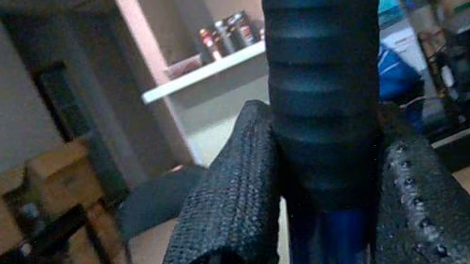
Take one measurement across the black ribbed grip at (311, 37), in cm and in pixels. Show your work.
True size ≈ 2.1 cm
Opposite edges: (266, 37), (377, 37)
Apparent size = 377 − 266 = 111 px
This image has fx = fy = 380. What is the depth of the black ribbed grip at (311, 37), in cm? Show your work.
Distance = focal length × true size / apparent size = 380 × 2.1 / 111 = 7.2 cm
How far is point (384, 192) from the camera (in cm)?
7.2
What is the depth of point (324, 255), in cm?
8.4
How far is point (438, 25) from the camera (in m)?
1.278
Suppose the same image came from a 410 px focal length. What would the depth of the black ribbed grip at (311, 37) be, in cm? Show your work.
Distance = focal length × true size / apparent size = 410 × 2.1 / 111 = 7.8 cm
